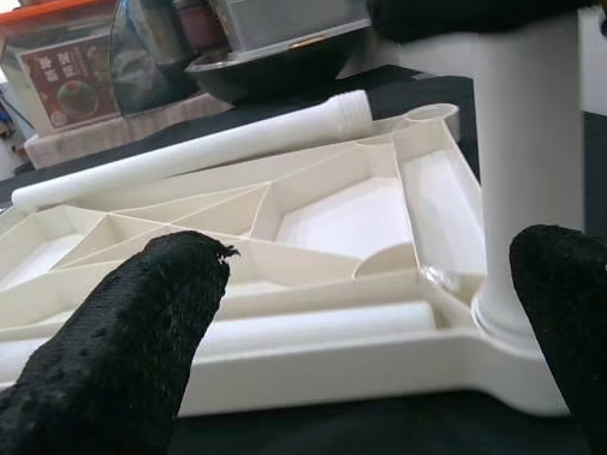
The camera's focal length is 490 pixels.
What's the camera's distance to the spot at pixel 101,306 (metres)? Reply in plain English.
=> The distance between the lens and the spot at pixel 101,306 is 0.068 m.
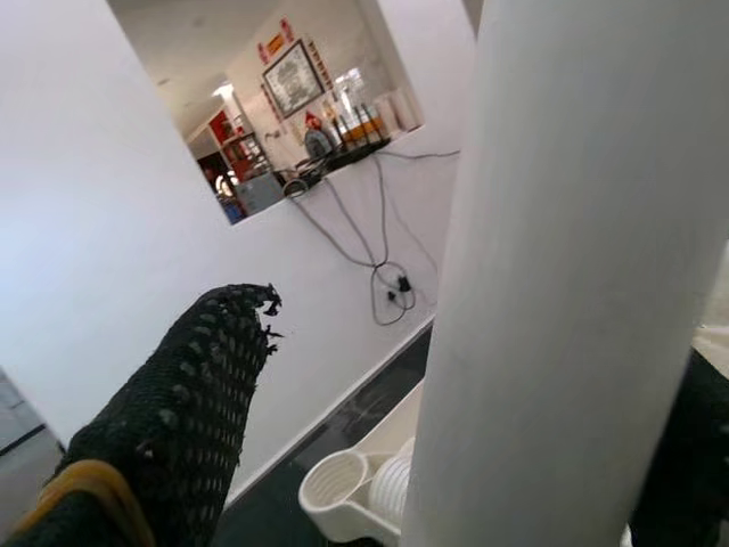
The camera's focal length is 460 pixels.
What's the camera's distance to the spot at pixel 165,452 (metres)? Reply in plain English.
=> The distance between the lens and the spot at pixel 165,452 is 0.062 m.
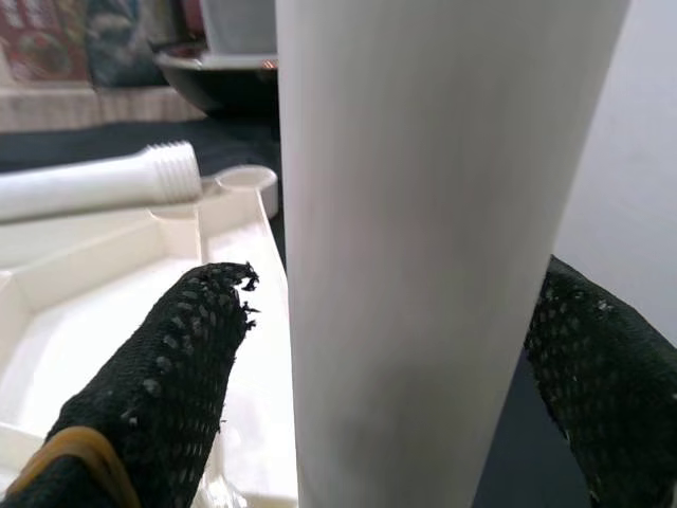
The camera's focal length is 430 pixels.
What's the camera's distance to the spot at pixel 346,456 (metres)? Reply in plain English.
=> The distance between the lens and the spot at pixel 346,456 is 0.078 m.
